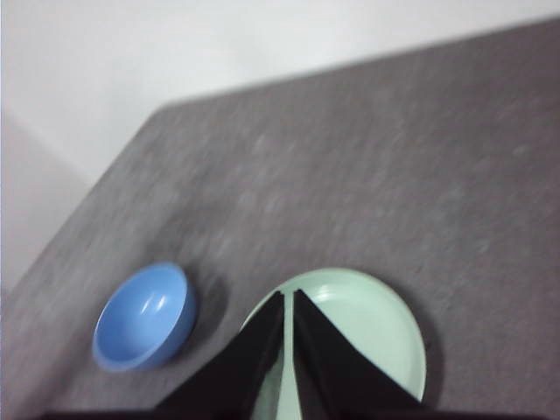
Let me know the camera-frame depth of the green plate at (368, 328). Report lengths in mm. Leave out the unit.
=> 398
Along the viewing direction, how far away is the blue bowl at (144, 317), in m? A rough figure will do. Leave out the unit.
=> 0.53
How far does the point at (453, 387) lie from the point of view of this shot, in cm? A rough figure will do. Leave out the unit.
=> 33
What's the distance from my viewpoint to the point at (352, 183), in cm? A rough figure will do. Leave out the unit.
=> 54
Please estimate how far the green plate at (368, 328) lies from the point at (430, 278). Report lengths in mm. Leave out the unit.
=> 80
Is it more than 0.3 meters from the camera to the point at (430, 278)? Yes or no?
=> Yes.
